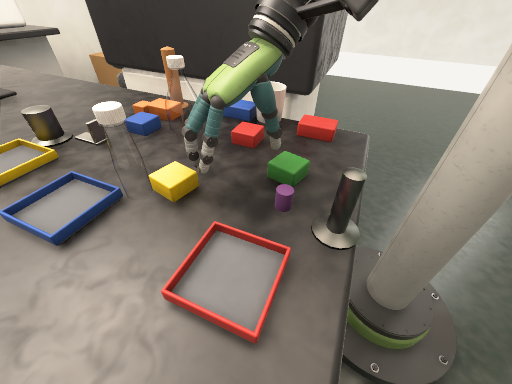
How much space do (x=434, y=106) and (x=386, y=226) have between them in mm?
2360

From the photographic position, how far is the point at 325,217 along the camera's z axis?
31.3 centimetres

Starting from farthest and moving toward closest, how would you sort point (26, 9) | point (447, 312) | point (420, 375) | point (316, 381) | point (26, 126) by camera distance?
point (26, 9)
point (447, 312)
point (420, 375)
point (26, 126)
point (316, 381)

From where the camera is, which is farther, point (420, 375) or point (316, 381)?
point (420, 375)

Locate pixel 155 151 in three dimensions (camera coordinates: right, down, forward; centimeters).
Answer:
(-18.8, -7.6, 44.3)

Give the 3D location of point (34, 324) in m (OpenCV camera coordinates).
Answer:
(-0.198, 0.119, 0.212)

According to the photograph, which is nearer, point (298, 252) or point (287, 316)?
point (287, 316)

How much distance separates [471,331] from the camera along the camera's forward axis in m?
0.92

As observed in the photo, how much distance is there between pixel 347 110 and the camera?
8.715 ft

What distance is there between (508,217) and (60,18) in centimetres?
444.5

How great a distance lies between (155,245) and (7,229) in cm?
19.0

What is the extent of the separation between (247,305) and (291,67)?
66.5 centimetres

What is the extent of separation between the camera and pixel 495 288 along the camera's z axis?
1.06 metres

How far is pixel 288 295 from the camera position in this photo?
23.8cm

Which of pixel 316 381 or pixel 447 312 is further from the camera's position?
pixel 447 312

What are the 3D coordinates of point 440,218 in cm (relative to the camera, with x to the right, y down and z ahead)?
(45.0, 6.5, 57.9)

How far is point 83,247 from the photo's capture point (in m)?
0.28

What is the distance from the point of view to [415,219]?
0.64 metres

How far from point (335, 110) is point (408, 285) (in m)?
2.29

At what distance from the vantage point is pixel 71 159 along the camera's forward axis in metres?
0.42

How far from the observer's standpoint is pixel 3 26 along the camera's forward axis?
5.293ft

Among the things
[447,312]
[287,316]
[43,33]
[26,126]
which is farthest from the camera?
[43,33]

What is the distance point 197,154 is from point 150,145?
0.650ft
